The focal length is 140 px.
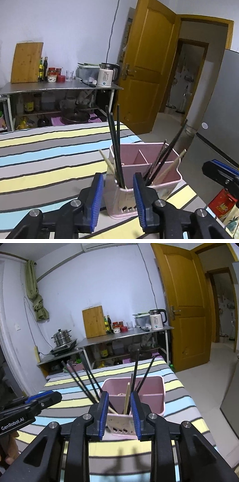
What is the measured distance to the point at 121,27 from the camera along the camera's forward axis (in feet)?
5.03

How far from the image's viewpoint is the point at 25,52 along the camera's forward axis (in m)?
1.06

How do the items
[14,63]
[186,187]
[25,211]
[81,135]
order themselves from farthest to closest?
[14,63] → [81,135] → [186,187] → [25,211]

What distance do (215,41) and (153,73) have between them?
184.2cm

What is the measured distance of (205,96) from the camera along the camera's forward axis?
7.975 ft

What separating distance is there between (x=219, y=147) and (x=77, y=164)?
1.02 m

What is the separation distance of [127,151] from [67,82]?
1282mm

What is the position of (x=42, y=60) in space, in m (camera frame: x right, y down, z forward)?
(-0.811, -0.663, 1.233)

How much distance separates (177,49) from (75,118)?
293.1 centimetres

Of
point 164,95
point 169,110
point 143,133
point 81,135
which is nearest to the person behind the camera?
point 81,135

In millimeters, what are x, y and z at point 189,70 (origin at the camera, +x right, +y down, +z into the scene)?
(1909, -1413, 3326)

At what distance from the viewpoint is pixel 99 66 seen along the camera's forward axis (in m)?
1.39

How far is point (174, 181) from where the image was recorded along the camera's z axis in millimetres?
244

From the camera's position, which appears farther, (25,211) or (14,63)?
(14,63)

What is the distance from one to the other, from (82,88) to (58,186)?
101.2 centimetres

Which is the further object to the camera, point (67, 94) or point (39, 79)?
point (67, 94)

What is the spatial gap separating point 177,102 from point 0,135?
396.8 centimetres

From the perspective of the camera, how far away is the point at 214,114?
893 mm

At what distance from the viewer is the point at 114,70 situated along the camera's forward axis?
1.32 metres

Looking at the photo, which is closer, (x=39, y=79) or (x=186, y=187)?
(x=186, y=187)

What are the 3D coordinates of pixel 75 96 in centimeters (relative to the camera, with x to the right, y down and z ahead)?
(-51.8, -28.4, 156.4)

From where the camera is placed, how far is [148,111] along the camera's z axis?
6.507 feet

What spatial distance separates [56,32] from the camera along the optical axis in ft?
3.89
